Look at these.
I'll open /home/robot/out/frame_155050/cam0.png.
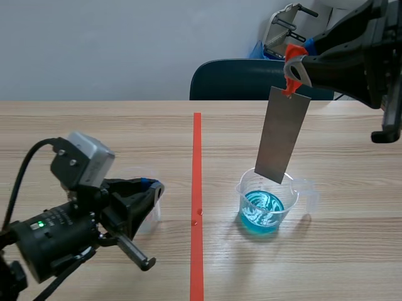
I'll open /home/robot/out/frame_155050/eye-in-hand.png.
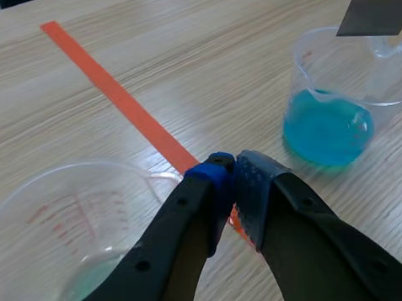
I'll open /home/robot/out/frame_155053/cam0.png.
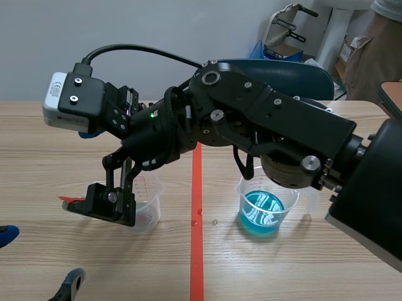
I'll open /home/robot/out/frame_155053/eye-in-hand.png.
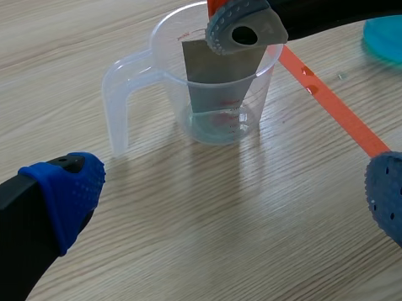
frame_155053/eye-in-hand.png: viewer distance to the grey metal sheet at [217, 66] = 221 millimeters
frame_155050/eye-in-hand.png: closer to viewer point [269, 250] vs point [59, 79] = Point [269, 250]
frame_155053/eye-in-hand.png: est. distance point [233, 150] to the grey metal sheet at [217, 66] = 86 millimeters
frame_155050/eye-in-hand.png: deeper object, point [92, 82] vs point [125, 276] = Point [92, 82]
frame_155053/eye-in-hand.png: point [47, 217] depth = 89 millimeters
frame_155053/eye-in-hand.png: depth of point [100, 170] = 109 millimeters
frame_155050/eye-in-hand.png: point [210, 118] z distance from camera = 318 millimeters
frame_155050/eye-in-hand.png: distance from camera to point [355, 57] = 280 millimeters
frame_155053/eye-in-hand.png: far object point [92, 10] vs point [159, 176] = Point [92, 10]
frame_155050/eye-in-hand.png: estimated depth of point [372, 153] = 296 millimeters
